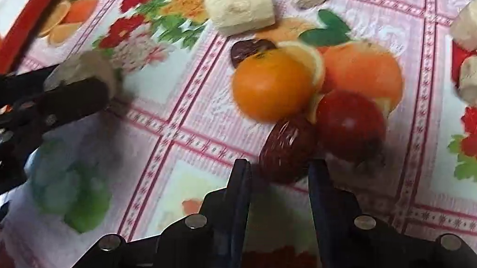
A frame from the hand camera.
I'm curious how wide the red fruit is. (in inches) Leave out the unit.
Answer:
1.2
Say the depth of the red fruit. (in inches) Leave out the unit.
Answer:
4.4
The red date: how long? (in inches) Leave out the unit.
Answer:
1.2
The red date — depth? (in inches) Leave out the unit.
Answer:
4.6
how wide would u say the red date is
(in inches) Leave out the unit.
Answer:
0.8
